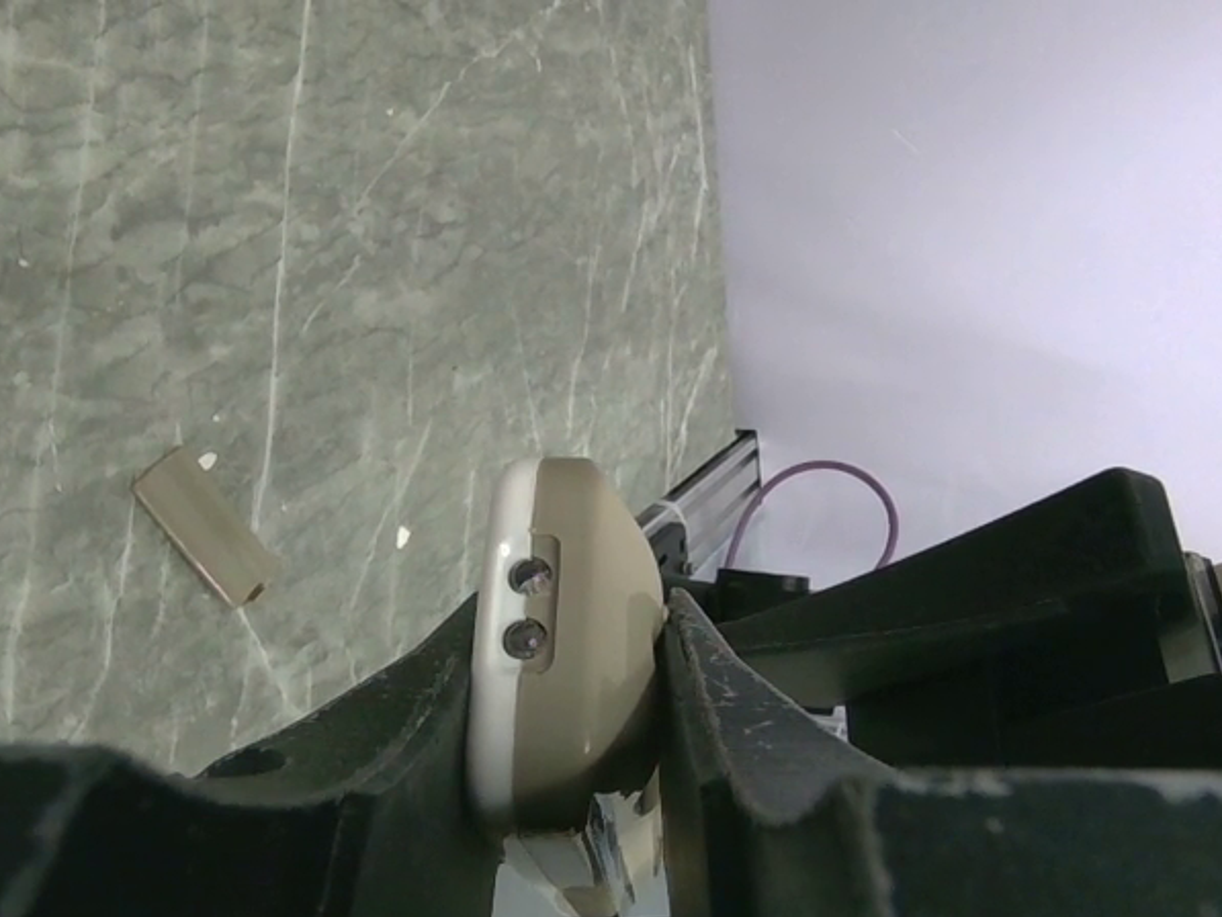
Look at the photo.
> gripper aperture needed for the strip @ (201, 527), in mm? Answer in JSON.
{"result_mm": 22}
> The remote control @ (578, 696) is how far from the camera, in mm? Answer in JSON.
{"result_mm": 103}
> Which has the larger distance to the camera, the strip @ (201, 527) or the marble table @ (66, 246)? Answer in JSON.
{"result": "strip"}
